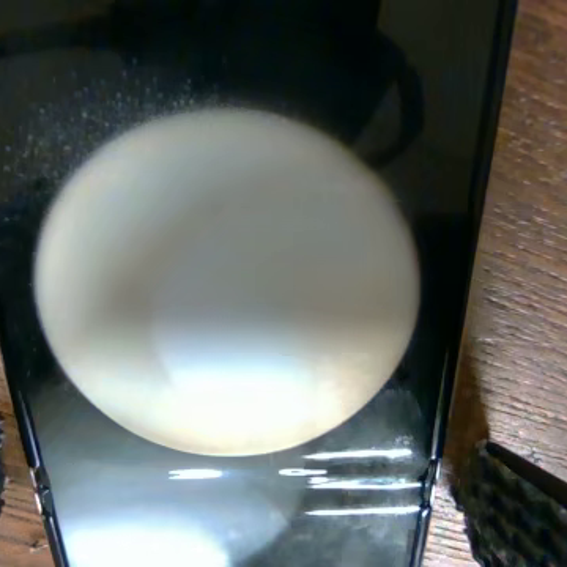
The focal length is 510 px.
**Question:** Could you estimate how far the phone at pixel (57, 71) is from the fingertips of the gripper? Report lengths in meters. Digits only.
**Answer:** 0.072

